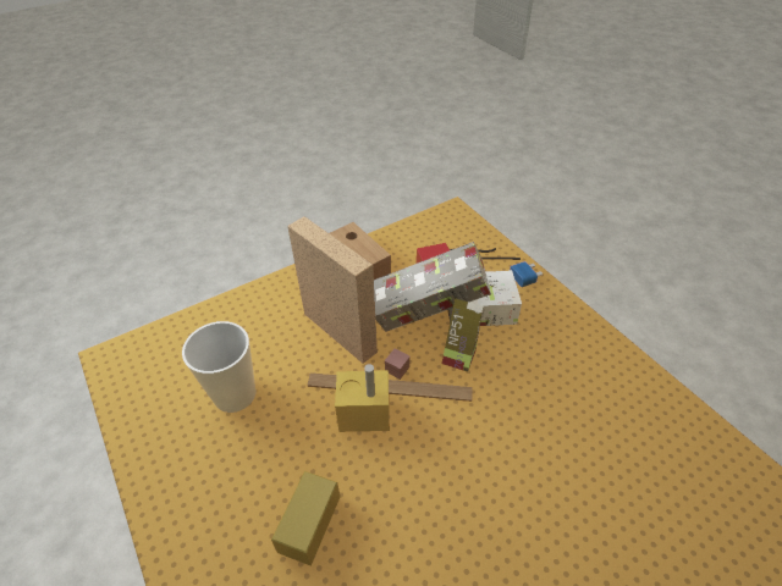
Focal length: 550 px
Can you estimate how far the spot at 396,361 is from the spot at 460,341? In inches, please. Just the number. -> 3.8
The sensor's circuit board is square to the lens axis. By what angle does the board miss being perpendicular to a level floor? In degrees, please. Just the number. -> 46
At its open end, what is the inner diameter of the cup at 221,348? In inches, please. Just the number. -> 3.1
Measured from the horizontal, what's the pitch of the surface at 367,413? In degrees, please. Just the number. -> 90
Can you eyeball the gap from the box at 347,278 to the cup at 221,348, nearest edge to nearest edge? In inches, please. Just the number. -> 4.9
